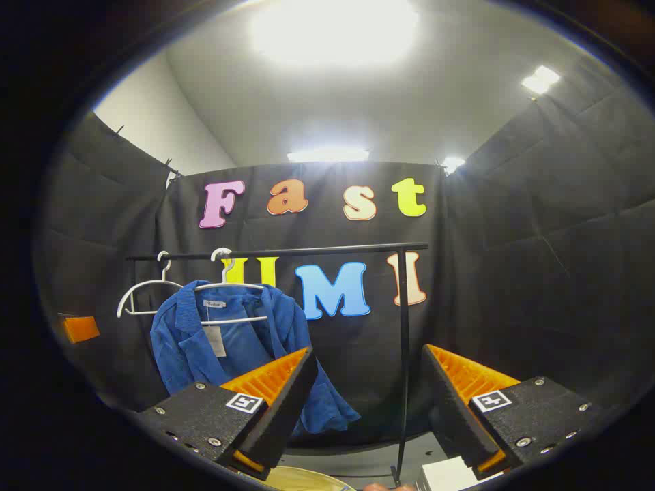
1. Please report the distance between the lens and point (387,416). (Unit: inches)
Approximately 29.7 in
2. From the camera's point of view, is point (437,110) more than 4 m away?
No
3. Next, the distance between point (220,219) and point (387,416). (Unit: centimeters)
Approximately 151.9 cm
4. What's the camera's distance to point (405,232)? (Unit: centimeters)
Approximately 113.3 cm
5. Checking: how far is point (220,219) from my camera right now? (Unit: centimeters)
Approximately 117.6 cm
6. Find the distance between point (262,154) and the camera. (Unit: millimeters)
Approximately 3227 mm
